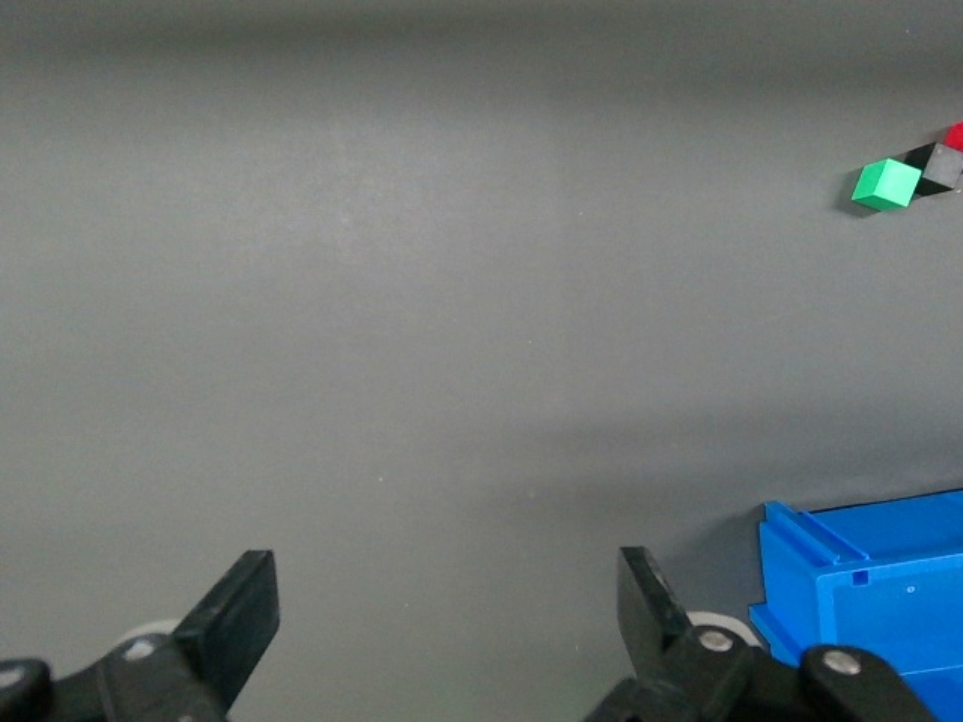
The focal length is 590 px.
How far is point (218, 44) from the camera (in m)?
0.55
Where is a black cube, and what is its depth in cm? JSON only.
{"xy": [941, 164], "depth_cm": 55.1}
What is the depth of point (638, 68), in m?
0.55
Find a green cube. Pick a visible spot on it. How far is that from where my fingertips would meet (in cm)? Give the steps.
Where the fingertips would meet: pixel (449, 587), depth ≈ 16.4 cm
Green cube: pixel (888, 181), depth ≈ 53.4 cm
Ahead = object depth - fingertip depth = 53.4 - 16.4 = 37.0 cm
Right of the fingertips ≈ 38.2 cm
Down from the fingertips ≈ -23.4 cm
Straight-line distance = sqrt(ahead^2 + right^2 + down^2) = sqrt(37.0^2 + 38.2^2 + (-23.4)^2) = 58.1 cm
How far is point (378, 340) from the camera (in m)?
0.59
